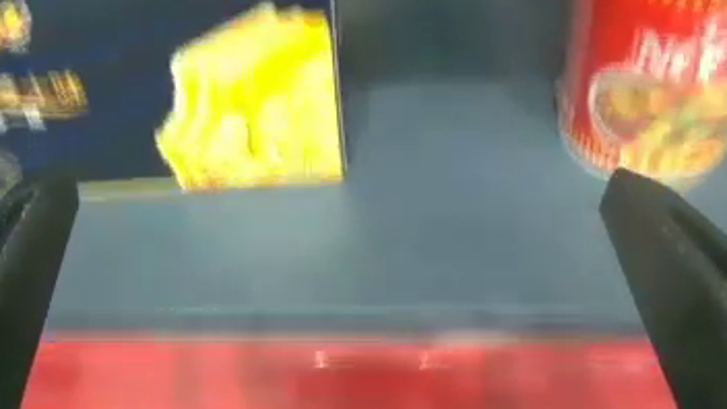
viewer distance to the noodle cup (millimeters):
212
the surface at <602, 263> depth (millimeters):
256
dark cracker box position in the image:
<122, 93>
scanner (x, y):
no scanner in view
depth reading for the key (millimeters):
not found
